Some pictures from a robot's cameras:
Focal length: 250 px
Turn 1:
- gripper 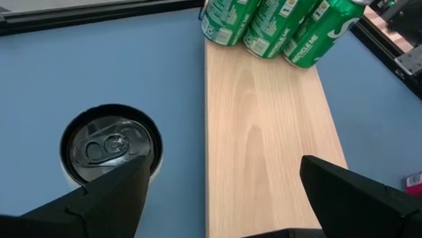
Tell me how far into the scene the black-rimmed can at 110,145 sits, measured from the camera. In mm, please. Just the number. 133
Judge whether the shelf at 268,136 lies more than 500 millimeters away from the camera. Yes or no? no
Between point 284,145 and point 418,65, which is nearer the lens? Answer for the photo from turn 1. point 284,145
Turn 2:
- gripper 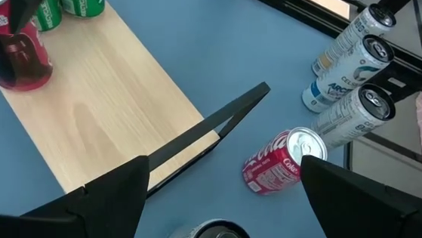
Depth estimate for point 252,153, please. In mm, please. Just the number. 411
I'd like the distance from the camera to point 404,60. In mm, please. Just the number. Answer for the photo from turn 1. 574
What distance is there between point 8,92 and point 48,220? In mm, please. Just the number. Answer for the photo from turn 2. 326
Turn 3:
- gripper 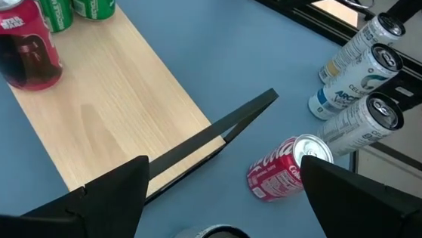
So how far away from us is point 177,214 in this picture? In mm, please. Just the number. 325
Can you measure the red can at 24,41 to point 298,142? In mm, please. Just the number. 321
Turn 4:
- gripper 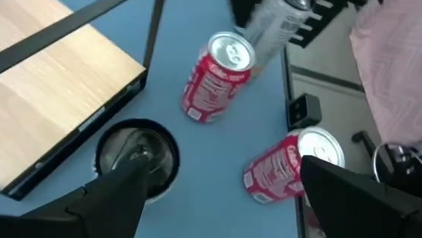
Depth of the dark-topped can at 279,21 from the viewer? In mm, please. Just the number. 307
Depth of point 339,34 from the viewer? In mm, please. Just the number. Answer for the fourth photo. 2059
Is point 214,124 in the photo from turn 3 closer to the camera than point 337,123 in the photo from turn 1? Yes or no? yes
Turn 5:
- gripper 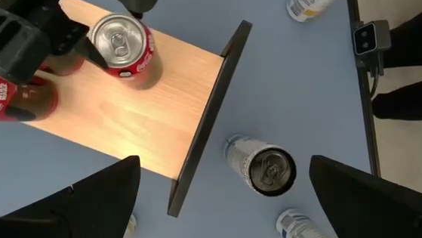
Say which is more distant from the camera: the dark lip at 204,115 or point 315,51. point 315,51
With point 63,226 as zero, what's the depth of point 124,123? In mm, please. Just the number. 303
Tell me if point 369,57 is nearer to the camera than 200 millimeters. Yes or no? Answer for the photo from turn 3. no
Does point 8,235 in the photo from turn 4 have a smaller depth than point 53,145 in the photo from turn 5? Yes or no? yes
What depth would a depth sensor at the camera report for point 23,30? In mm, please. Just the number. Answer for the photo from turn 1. 321
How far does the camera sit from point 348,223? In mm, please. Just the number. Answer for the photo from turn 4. 77
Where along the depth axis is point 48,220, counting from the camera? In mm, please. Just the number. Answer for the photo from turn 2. 46
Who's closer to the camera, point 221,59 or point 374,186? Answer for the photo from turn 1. point 374,186
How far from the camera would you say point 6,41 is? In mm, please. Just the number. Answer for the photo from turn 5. 136
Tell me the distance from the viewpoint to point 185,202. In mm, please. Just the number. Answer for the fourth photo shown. 304
